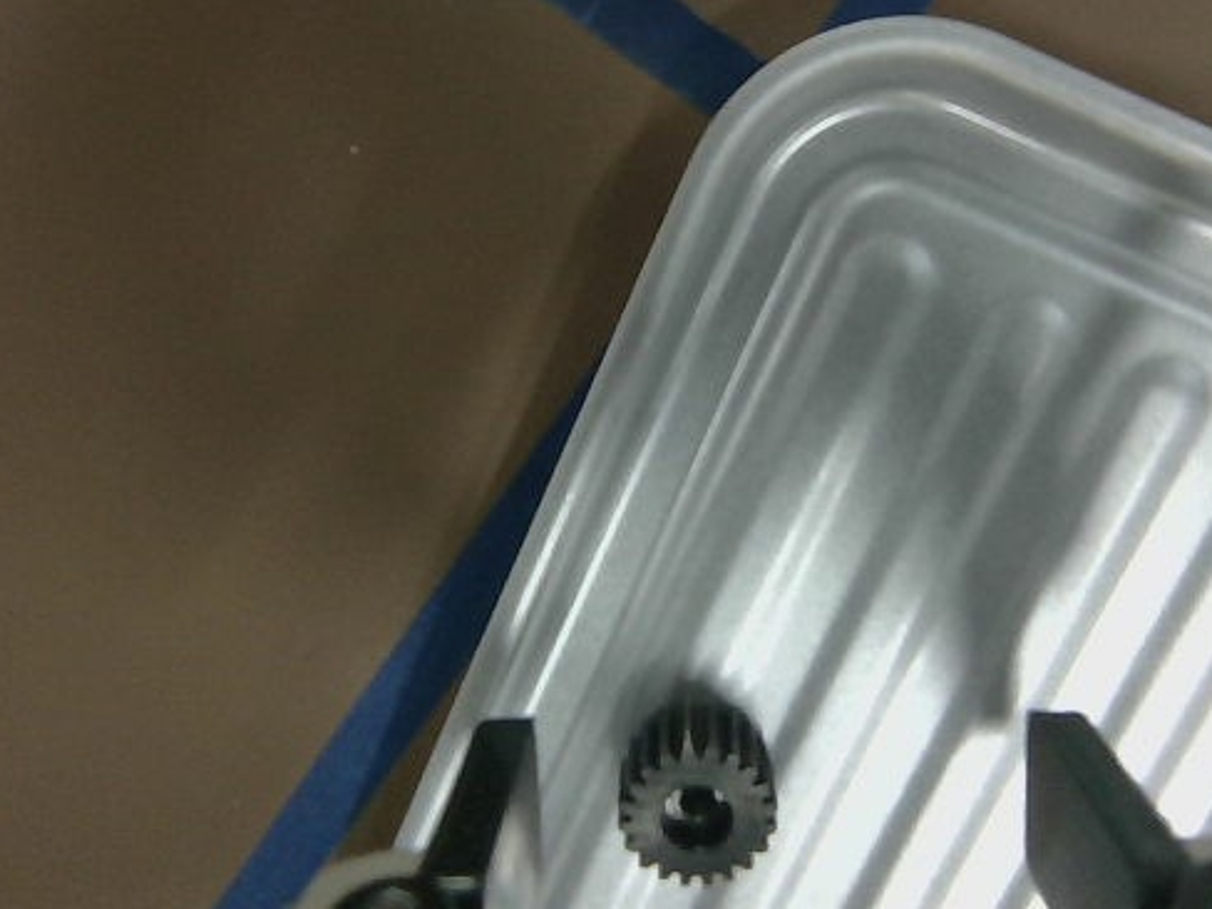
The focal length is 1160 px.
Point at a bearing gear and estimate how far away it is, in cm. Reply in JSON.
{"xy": [696, 768], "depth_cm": 15.1}
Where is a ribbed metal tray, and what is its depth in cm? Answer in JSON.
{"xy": [1017, 396], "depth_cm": 15.5}
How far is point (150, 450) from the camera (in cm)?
16.5
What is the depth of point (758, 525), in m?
0.16
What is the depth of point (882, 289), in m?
0.15
